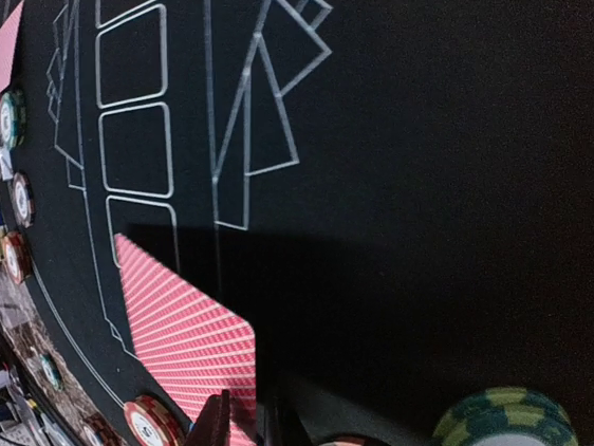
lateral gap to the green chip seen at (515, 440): right 6.5 centimeters
